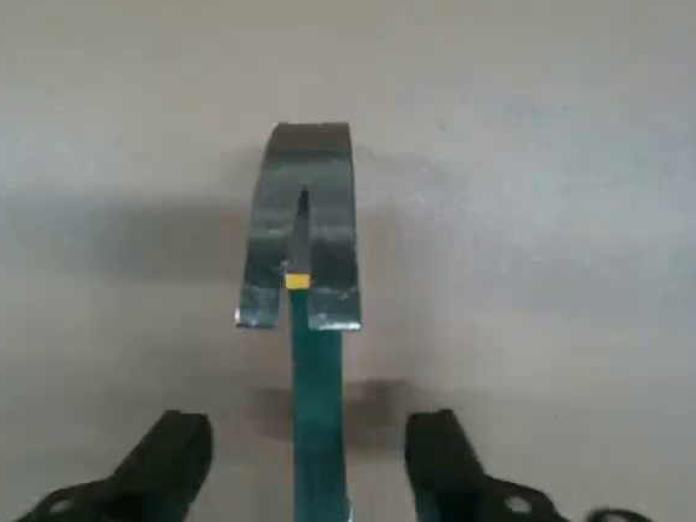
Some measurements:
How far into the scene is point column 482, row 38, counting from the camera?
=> Looks like 18.1 cm.
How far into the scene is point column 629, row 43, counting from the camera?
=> Looks like 18.2 cm.
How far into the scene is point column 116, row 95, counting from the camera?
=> Looks like 18.2 cm.
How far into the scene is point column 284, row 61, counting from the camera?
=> Looks like 18.1 cm.
